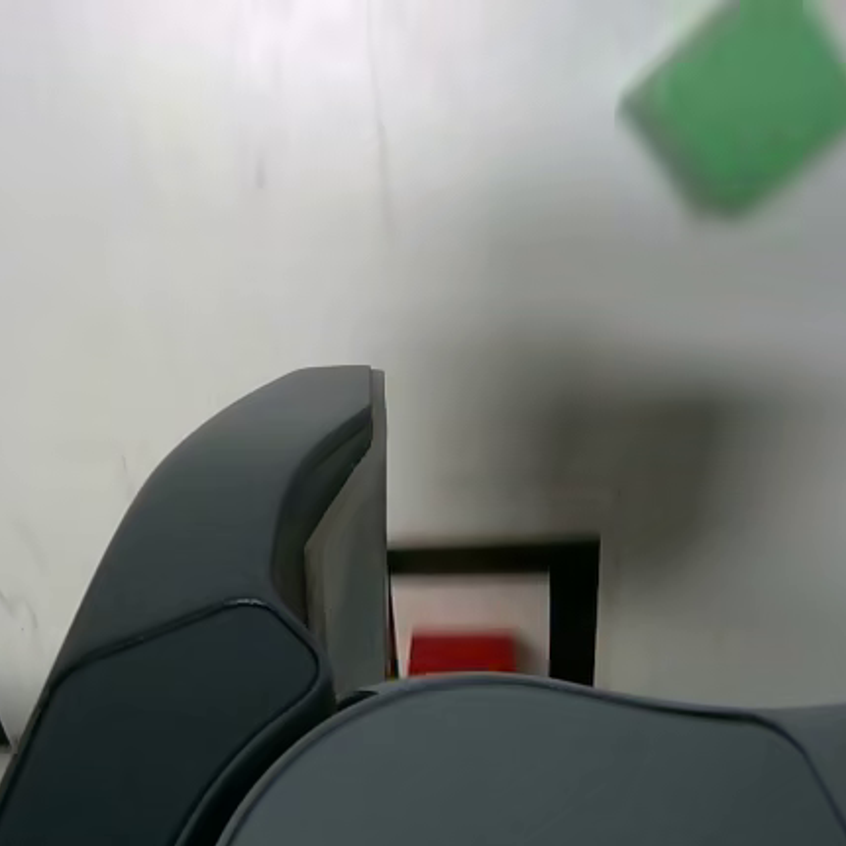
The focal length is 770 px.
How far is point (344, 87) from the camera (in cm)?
22.7
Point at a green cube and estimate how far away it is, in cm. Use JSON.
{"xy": [744, 99], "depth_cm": 19.9}
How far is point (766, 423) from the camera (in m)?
0.26
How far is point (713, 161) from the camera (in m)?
0.21
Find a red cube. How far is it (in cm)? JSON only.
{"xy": [462, 650], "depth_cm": 29.6}
